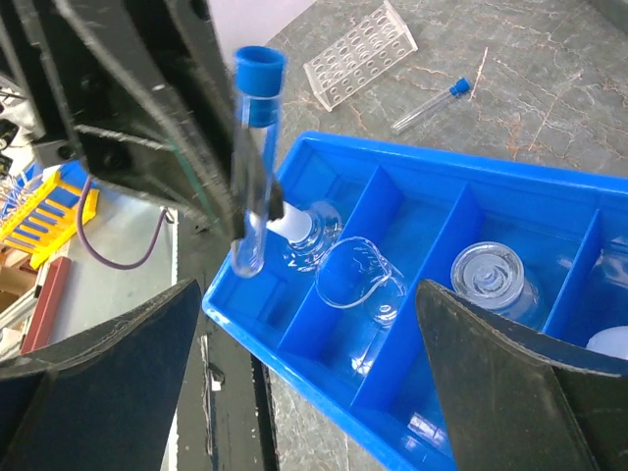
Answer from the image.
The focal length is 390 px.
Q1. how far behind pixel (498, 248), depth-wise, is pixel (290, 155) in centimeters?
A1. 15.9

Q2. i need the depth for pixel (394, 398)
In centimeters, please.
A2. 29.9

Q3. From where this photo was taken, how far away is pixel (63, 210) in centimeters?
A3. 81.9

Q4. Verify: pixel (186, 204) has smaller depth from the camera than pixel (53, 315).
A4. Yes

Q5. What is the depth value of pixel (65, 24) in centimeters?
A5. 13.0

Q6. how far is pixel (65, 24) from pixel (498, 248) in real life
In centimeters, please.
A6. 22.2

